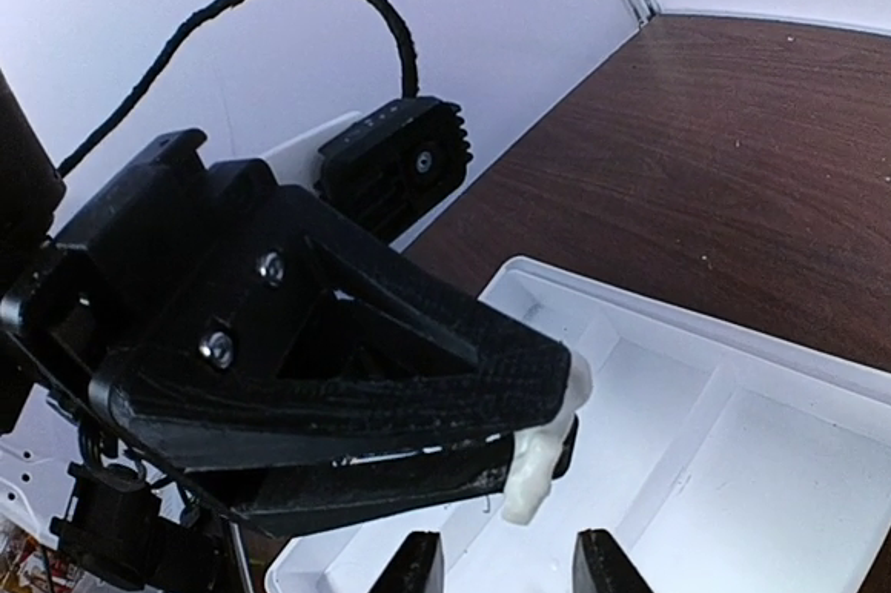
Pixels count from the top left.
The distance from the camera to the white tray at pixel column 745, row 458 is twenty-two centimetres.
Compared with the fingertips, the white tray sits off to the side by twelve centimetres to the right.
